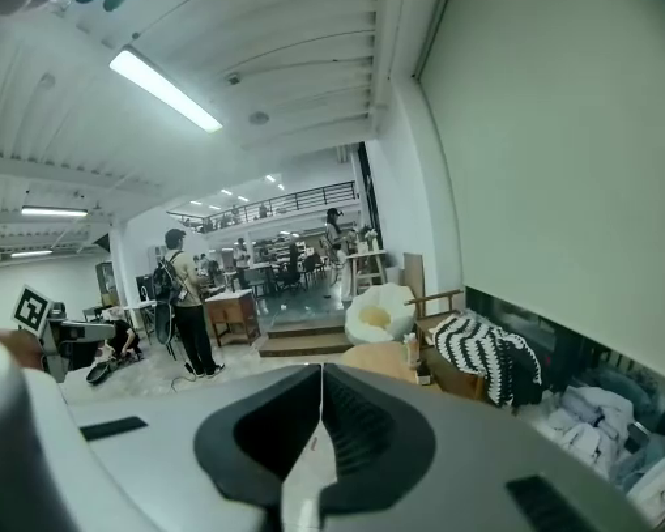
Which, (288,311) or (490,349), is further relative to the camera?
(288,311)

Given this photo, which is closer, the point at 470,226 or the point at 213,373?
the point at 470,226

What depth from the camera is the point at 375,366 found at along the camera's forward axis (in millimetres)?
1129

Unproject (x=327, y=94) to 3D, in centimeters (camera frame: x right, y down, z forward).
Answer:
(-4.5, -193.4, 185.0)

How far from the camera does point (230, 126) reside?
201.9cm

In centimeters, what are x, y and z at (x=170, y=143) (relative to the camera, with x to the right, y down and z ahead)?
(-211.3, -164.1, 192.5)

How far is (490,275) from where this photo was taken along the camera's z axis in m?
1.082

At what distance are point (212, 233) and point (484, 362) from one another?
19.176 feet

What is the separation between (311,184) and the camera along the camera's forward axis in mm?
5494

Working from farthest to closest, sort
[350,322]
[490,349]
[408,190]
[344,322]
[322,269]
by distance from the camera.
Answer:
[322,269] > [344,322] > [350,322] > [408,190] > [490,349]

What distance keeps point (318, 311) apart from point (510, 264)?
8.515 feet

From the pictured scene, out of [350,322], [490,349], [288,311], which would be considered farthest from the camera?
[288,311]

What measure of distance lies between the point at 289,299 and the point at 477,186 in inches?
142.49

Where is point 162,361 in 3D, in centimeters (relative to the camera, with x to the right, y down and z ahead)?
(-255.0, 142.8, 223.7)

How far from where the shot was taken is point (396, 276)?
2.730 m

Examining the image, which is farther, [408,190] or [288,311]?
[288,311]

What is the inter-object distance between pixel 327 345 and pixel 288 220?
3.577m

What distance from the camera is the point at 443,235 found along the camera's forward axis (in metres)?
1.444

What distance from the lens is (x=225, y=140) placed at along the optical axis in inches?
88.83

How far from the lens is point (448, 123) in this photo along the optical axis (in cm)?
115.6

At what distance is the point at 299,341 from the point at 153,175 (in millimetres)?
3491

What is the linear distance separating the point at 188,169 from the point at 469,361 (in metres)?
3.976

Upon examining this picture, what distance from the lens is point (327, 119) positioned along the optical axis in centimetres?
228.6
